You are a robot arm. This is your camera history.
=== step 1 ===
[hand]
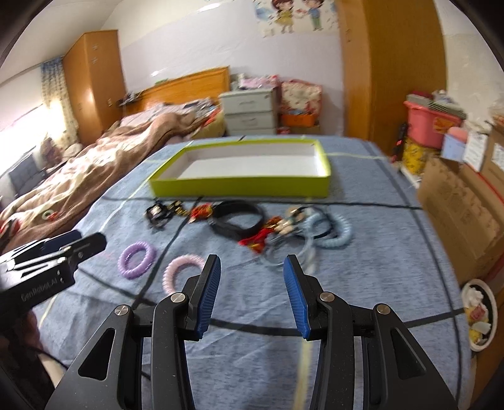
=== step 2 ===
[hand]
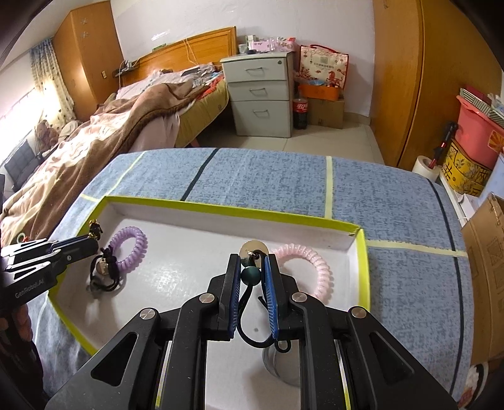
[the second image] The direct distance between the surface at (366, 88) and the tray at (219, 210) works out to 162.1 centimeters.
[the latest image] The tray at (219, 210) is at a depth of 15.4 centimeters.
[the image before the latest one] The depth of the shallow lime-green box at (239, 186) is 26.0 centimeters.
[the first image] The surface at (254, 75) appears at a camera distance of 148.6 centimeters.
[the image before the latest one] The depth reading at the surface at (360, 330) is 6.1 centimeters.
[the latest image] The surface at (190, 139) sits 90.6 centimeters from the camera.
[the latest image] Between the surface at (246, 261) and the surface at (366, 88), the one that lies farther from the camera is the surface at (366, 88).
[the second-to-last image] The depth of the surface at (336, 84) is 135.7 centimeters.
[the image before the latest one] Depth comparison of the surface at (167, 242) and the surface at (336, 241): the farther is the surface at (167, 242).
